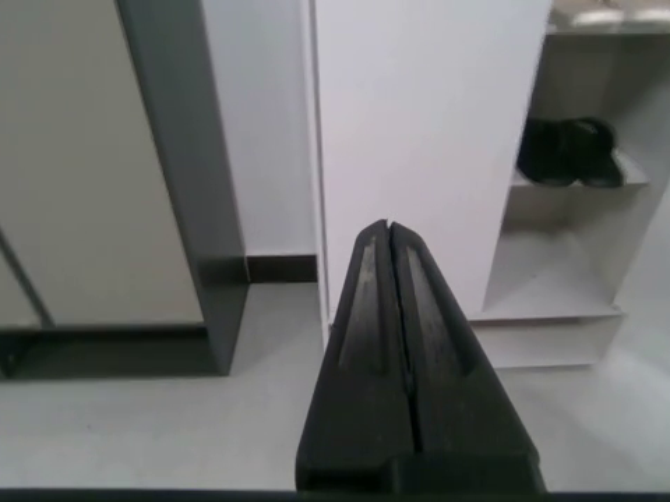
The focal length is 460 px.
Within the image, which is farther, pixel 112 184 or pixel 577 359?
pixel 577 359

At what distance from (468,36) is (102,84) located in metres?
0.401

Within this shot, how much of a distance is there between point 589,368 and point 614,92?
0.473m

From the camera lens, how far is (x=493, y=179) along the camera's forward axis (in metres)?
0.577

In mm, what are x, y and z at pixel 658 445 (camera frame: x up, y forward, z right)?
(-304, 685, 505)

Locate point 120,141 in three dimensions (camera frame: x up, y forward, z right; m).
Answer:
(0.130, 0.555, -0.253)

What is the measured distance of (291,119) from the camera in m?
0.815

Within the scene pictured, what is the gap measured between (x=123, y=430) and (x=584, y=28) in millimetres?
854

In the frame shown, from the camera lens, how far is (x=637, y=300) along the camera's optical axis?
689 mm

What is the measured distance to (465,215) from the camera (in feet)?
1.998

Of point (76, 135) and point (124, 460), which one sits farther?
point (124, 460)

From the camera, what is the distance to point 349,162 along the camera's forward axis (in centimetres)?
56.7

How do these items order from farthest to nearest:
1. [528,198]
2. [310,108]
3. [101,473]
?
1. [528,198]
2. [101,473]
3. [310,108]

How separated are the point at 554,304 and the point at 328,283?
379mm

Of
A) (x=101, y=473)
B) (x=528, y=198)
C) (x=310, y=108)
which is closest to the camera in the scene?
(x=310, y=108)

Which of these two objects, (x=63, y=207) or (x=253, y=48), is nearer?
(x=63, y=207)

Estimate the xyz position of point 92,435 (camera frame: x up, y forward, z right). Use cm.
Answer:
(-29.3, 73.4, -38.1)

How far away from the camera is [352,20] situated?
1.547 ft

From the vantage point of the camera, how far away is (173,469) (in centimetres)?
68.9

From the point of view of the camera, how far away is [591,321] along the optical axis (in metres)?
0.767

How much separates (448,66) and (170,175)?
14.14 inches

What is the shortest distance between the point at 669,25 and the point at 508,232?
447 millimetres

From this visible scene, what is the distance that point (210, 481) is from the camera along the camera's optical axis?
26.08 inches
